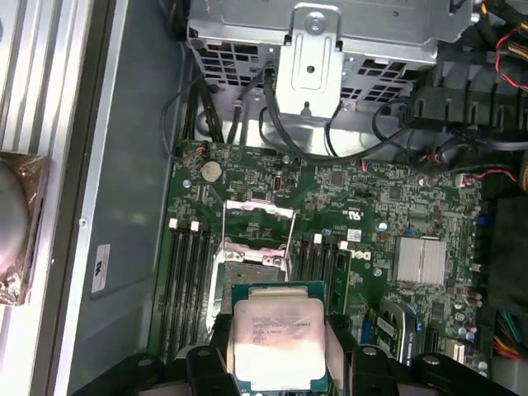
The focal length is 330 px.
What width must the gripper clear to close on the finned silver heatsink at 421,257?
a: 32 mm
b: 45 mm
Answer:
b
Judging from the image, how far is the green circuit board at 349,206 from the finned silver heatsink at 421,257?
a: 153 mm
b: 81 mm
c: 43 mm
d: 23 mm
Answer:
b
